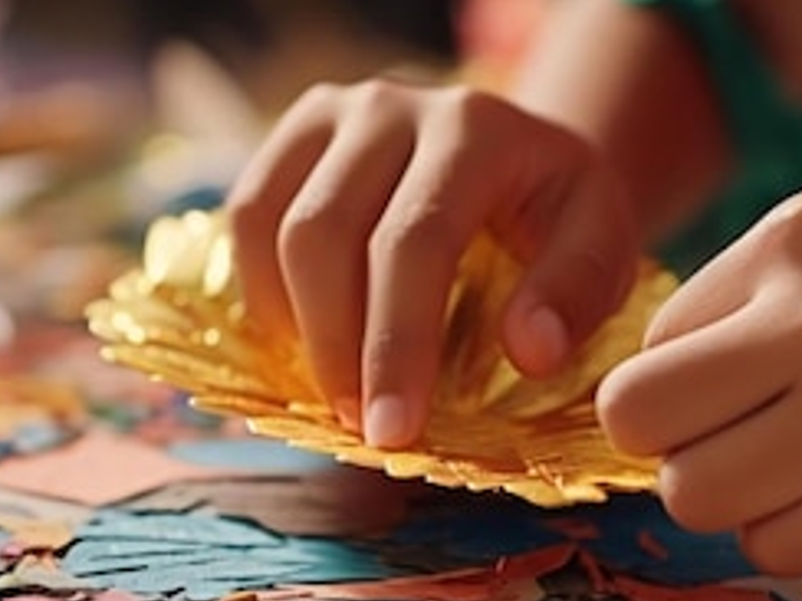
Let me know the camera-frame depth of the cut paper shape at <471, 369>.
around 64.2 centimeters

